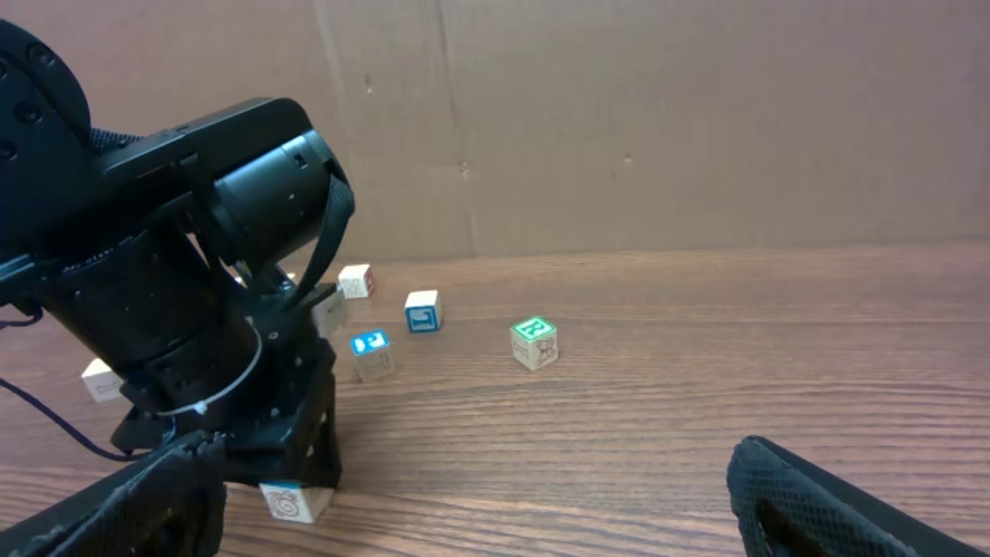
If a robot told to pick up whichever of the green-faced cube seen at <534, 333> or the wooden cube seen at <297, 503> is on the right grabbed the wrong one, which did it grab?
The wooden cube.
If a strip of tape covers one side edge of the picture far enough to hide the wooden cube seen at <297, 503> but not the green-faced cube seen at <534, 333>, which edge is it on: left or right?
Left.
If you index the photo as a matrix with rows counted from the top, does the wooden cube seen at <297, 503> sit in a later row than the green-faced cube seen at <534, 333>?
Yes.
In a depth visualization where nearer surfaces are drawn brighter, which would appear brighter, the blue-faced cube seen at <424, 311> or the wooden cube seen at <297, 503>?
The wooden cube.
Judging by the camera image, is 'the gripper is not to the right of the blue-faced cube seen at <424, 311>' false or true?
False.
